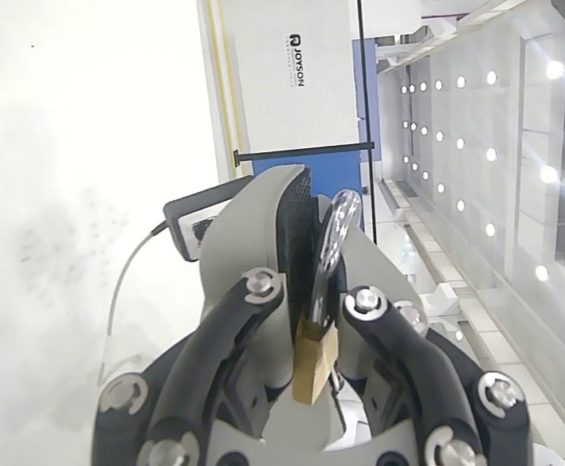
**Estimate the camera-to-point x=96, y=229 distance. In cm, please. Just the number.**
35.8

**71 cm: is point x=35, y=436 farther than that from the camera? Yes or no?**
no

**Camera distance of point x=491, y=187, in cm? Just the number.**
609.4

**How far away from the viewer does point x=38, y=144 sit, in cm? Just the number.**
29.2

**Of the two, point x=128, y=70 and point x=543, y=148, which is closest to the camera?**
point x=128, y=70

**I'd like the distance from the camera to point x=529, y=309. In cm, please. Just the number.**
576.4

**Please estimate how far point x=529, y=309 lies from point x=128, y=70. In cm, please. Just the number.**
689.9

